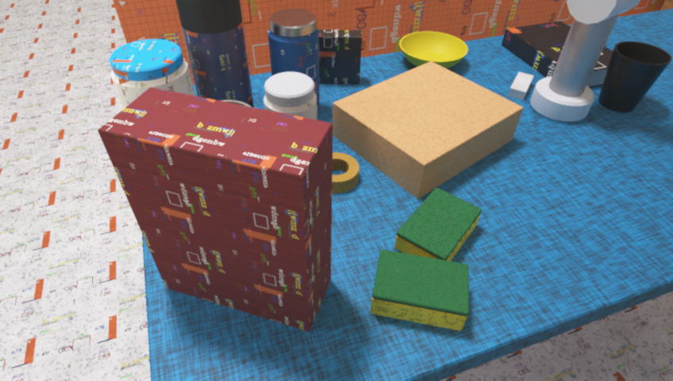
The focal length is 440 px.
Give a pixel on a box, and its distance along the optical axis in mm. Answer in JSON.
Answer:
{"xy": [229, 200], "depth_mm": 317}

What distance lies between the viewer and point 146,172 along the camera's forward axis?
0.326 metres

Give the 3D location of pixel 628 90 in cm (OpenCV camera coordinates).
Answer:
(44.0, -15.1, 66.3)

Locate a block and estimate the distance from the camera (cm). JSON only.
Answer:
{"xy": [521, 86], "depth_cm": 71.8}

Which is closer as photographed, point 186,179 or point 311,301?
point 186,179

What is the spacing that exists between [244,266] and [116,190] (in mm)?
1354

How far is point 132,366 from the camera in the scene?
3.545 ft

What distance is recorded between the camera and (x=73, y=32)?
2.450m

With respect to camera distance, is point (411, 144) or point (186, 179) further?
point (411, 144)

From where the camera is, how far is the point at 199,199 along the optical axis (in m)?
0.328

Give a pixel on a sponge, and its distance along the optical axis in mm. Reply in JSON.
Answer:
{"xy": [438, 226], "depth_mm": 475}

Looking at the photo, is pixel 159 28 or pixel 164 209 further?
pixel 159 28

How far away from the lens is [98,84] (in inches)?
80.55

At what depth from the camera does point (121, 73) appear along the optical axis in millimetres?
491

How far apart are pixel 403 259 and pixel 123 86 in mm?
365

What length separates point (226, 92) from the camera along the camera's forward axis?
1.928 feet

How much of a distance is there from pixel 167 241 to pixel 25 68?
2.317 m

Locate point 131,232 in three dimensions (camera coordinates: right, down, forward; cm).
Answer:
(-64.8, 13.4, 139.2)

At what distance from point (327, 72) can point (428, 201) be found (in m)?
0.329

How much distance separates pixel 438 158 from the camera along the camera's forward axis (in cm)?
51.9
